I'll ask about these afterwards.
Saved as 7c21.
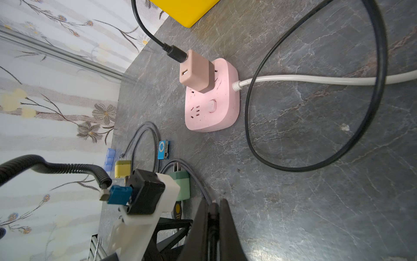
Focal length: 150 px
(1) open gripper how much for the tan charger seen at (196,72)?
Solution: 51 mm
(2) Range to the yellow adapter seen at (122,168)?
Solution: 451 mm
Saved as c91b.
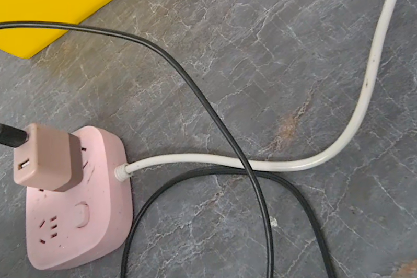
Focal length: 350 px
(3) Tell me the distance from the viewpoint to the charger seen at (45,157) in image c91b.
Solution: 262 mm
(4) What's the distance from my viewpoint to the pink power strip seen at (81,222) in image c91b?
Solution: 268 mm
